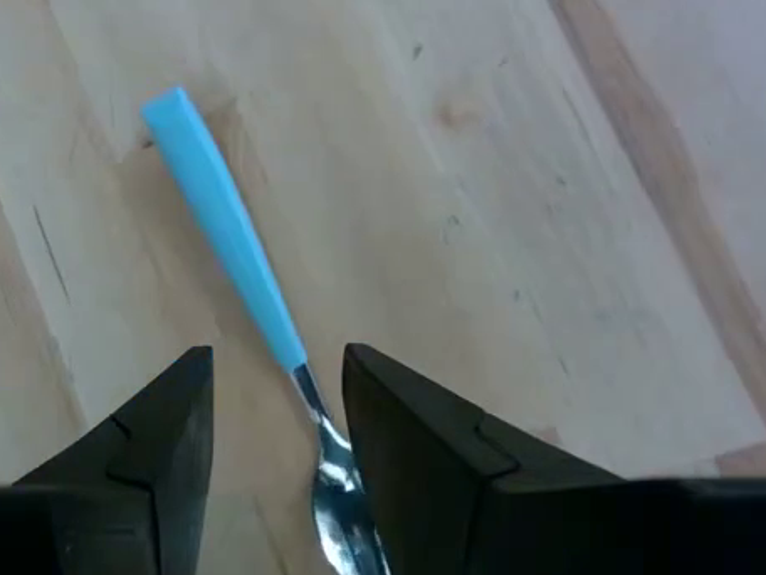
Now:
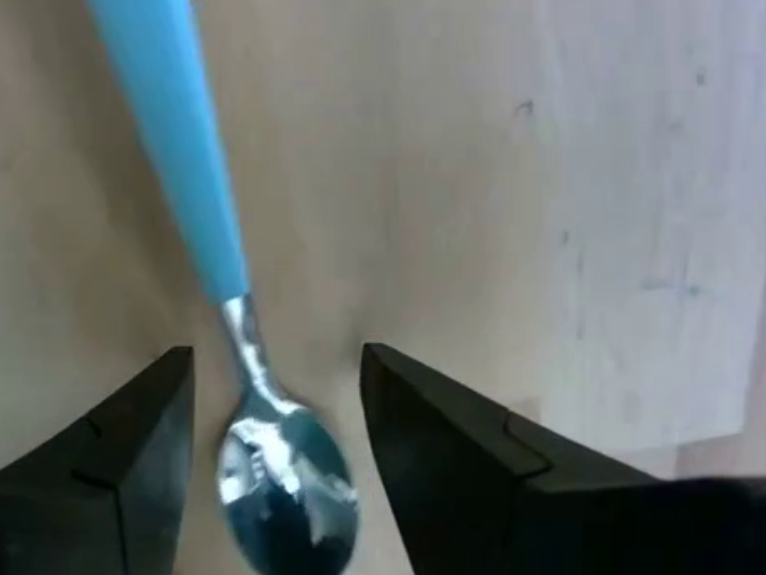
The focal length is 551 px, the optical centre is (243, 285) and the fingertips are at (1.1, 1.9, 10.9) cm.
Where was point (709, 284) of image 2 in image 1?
[649, 306]
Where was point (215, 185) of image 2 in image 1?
[263, 278]
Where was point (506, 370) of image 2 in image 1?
[521, 406]
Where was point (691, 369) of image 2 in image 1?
[681, 384]
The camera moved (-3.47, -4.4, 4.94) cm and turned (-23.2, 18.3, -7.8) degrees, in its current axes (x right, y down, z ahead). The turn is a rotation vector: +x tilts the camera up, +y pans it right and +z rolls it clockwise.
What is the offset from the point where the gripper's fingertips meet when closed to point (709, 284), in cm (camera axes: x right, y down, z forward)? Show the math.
Same point in image 1: (649, 306)
Lens distortion: small
With the camera's turn undone = (649, 306) rotated by (23.2, -18.3, 7.8) degrees = (443, 127)
Shift in x = 443 - 709 = -266 px
Pixels from centre = 443 - 243 = 200 px
Depth = (focal length · move right - pixels from centre · move ahead) / shift = (551 · (-3.47) - 200 · 4.94) / (-266) = (-1911.97 - 988) / (-266) = -2899.97 / (-266) = 10.9 cm
Right of the camera ≈ 9.4 cm
Down from the camera ≈ 0.0 cm
Offset = (right, down, depth) - fingertips = (9.4, 0.0, 10.9) - (1.1, 1.9, 10.9) = (8.3, -1.9, 0.0) cm
Between the fingers? no
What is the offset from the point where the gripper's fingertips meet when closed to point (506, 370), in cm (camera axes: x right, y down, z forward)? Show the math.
Same point in image 1: (521, 406)
Lens distortion: small
With the camera's turn undone = (521, 406) rotated by (23.2, -18.3, 7.8) degrees = (319, 199)
Shift in x = 319 - 506 = -187 px
Pixels from centre = 319 - 243 = 76 px
Depth = (focal length · move right - pixels from centre · move ahead) / shift = (551 · (-3.47) - 76 · 4.94) / (-187) = (-1911.97 - 375.44) / (-187) = -2287.41 / (-187) = 12.2 cm
Right of the camera = (x - centre x) · depth / focal length = (506 - 243) · 12.2 / 551 = 5.8 cm
Down from the camera = (y - centre y) · depth / focal length = (370 - 285) · 12.2 / 551 = 1.9 cm
Offset = (right, down, depth) - fingertips = (5.8, 1.9, 12.2) - (1.1, 1.9, 10.9) = (4.7, 0.0, 1.3) cm
Between the fingers? maybe
